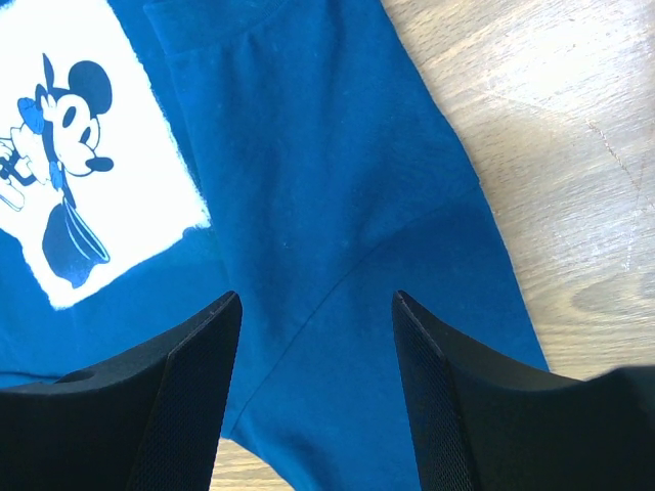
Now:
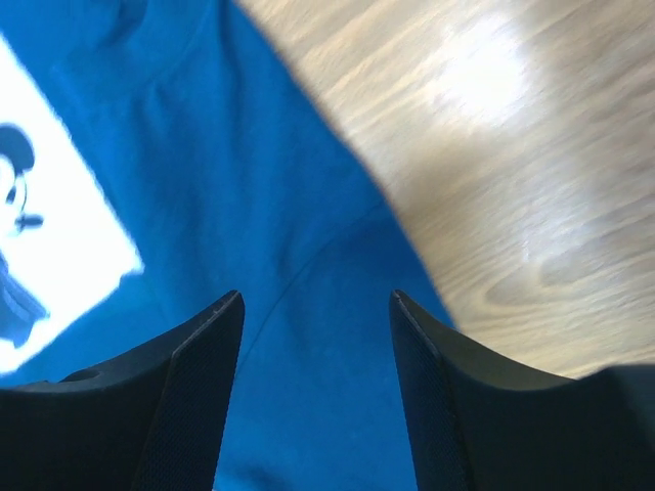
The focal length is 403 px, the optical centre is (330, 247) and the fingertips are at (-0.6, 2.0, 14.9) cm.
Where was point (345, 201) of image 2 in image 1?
[437, 180]
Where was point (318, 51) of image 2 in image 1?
[431, 14]
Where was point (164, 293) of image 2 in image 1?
[228, 252]
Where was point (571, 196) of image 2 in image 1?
out of view
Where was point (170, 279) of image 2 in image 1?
[236, 240]
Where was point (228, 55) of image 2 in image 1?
[333, 8]
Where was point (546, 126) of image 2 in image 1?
out of view
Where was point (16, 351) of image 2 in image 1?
[74, 290]
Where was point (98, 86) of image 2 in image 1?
[189, 29]
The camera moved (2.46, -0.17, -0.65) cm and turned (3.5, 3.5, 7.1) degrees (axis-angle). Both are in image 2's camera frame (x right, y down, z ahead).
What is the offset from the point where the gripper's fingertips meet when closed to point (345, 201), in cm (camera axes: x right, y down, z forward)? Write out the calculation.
Match in image 1: (437, 180)
Lens distortion: small
Corrected for the turn = (437, 180) rotated by (-3.5, -3.5, -7.1) degrees = (403, 195)
Parallax in x = 403 - 345 = 58 px
Pixels from centre = 403 - 330 = 73 px
Depth = (focal length × move right - pixels from centre × move ahead) / parallax = (403 × 2.46 - 73 × (-0.65)) / 58 = (991.38 - (-47.45)) / 58 = 1038.83 / 58 = 17.9 cm
Right of the camera = (x - centre x) × depth / focal length = (345 - 330) × 17.9 / 403 = 0.7 cm
Down from the camera = (y - centre y) × depth / focal length = (201 - 247) × 17.9 / 403 = -2.0 cm
Offset = (right, down, depth) - fingertips = (0.7, -2.0, 17.9) - (-0.6, 2.0, 14.9) = (1.3, -4.0, 3.0) cm
Between the fingers? no
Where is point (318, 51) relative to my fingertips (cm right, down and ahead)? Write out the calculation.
Match in image 1: (431, 14)
Lens distortion: small
Corrected for the turn = (431, 14) rotated by (-3.5, -3.5, -7.1) degrees = (376, 39)
Parallax in x = 376 - 318 = 58 px
Pixels from centre = 376 - 330 = 46 px
Depth = (focal length × move right - pixels from centre × move ahead) / parallax = (403 × 2.46 - 46 × (-0.65)) / 58 = (991.38 - (-29.9)) / 58 = 1021.28 / 58 = 17.6 cm
Right of the camera = (x - centre x) × depth / focal length = (318 - 330) × 17.6 / 403 = -0.5 cm
Down from the camera = (y - centre y) × depth / focal length = (51 - 247) × 17.6 / 403 = -8.6 cm
Offset = (right, down, depth) - fingertips = (-0.5, -8.6, 17.6) - (-0.6, 2.0, 14.9) = (0.1, -10.6, 2.7) cm
Between the fingers? no
